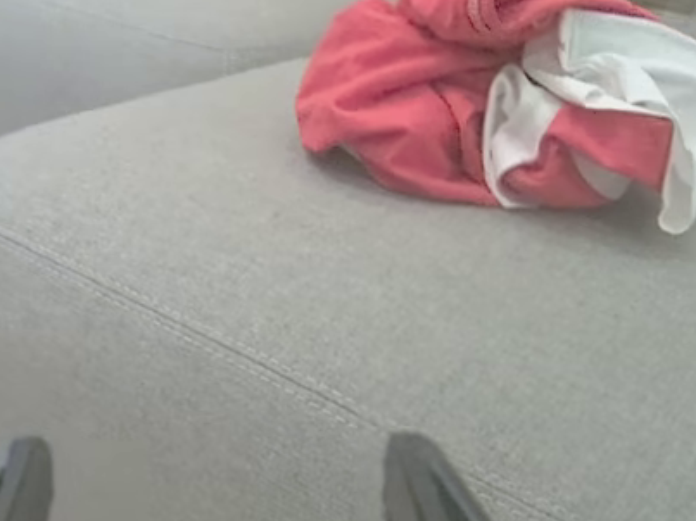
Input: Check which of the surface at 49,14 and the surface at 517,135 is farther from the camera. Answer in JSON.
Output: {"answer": "surface at 49,14"}
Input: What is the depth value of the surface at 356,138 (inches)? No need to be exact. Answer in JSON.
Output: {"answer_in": 18}
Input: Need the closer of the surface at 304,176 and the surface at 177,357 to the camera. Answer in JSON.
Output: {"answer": "surface at 177,357"}
